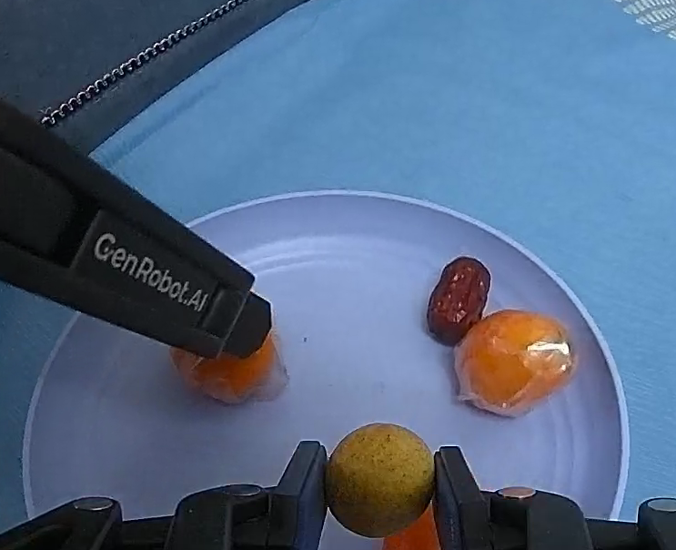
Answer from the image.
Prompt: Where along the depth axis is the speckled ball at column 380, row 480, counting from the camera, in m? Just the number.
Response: 0.123

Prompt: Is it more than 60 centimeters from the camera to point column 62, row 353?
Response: No

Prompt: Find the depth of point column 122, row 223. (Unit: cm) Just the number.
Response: 9.1

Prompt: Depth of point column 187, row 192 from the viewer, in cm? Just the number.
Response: 31.2

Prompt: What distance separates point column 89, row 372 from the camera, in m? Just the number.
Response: 0.234

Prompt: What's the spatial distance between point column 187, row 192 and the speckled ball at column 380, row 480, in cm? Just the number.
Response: 21.8

